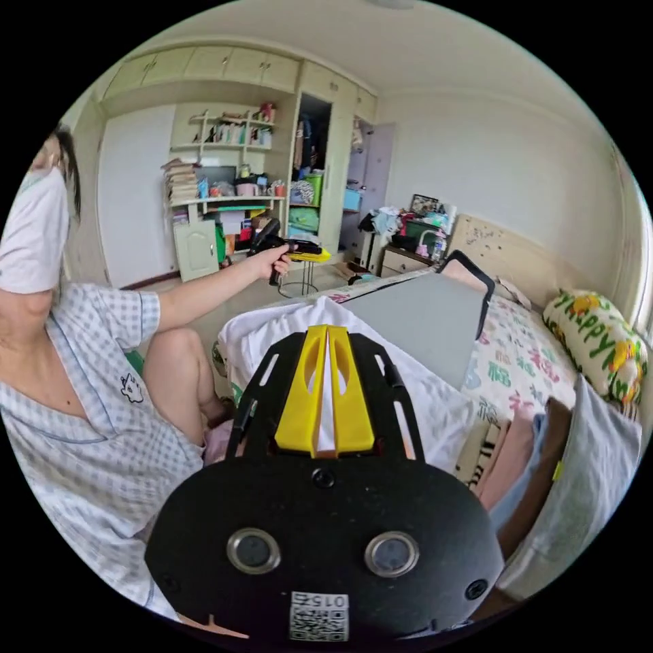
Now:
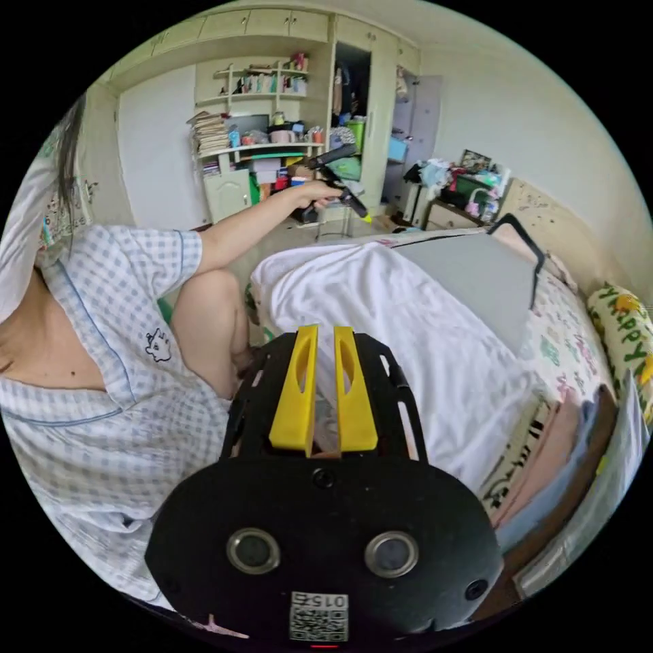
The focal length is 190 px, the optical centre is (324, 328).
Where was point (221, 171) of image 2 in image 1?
[189, 221]
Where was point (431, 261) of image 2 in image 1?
[378, 312]
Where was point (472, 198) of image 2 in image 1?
[421, 241]
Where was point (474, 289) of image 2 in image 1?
[420, 335]
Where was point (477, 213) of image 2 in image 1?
[426, 254]
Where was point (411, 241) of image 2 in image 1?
[361, 293]
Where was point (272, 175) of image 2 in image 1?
[237, 227]
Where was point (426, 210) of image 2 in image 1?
[380, 256]
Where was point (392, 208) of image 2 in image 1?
[349, 255]
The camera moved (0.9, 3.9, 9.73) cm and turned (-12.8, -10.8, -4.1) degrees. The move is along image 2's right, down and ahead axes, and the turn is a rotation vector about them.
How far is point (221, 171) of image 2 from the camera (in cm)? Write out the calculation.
Same point in image 1: (189, 221)
Lens distortion: too large to triangulate
Depth by eye: about 155.1 cm
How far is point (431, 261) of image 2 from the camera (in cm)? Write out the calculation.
Same point in image 1: (378, 312)
Lens distortion: too large to triangulate
Depth by eye: about 60.7 cm
